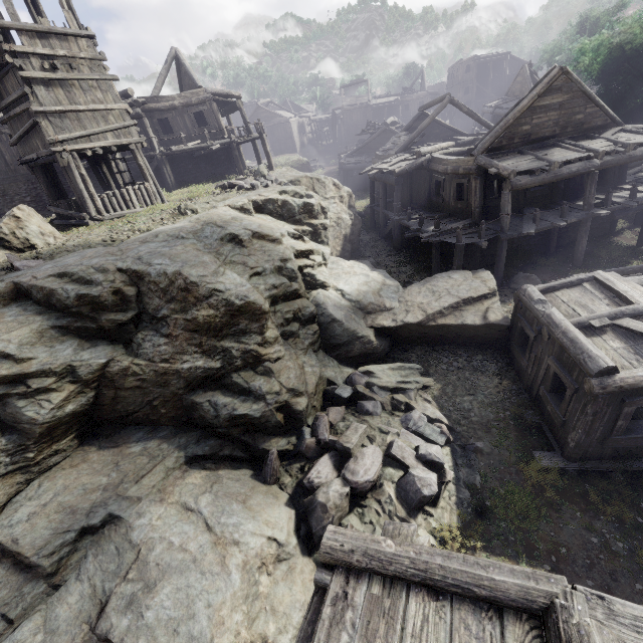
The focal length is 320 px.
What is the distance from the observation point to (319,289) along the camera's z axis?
13547 millimetres

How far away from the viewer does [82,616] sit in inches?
242

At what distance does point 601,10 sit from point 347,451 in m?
61.2

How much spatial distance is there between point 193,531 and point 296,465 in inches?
113

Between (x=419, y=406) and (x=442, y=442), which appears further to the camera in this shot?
(x=419, y=406)

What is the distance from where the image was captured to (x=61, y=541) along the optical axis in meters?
6.82

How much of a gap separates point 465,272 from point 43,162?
1859 cm

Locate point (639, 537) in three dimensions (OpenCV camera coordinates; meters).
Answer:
(6.95, 4.71, 7.03)

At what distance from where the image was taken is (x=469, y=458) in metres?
9.05

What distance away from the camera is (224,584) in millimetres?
6090

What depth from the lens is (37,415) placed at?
6.80 m

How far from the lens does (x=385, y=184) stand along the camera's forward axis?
2214 cm

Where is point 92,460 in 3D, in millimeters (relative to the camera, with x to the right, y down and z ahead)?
(-5663, 3447, 7965)

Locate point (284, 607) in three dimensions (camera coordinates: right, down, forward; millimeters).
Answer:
(-705, 5498, 6184)

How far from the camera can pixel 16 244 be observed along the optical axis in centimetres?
1070

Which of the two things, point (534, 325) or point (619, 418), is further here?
point (534, 325)

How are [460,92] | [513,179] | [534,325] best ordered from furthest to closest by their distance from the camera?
[460,92], [513,179], [534,325]

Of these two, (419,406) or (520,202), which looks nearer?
(419,406)

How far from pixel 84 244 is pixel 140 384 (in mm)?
5583

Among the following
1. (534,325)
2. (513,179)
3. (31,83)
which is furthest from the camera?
(513,179)

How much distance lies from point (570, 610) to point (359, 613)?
6.20ft

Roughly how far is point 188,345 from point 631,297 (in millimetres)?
12278

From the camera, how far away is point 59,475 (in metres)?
7.54
